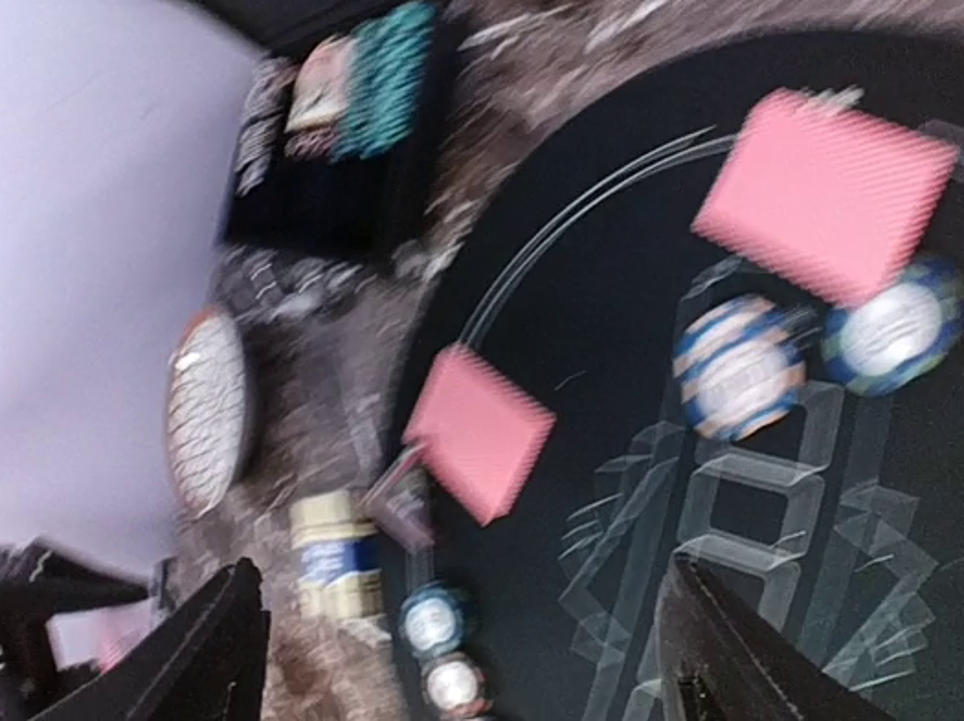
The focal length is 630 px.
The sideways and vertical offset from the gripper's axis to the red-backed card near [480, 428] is 0.009 m to the right and 0.131 m down.
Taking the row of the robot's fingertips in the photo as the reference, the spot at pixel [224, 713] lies below it.
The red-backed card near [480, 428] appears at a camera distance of 0.339 m.
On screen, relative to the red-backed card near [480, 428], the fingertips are lower.
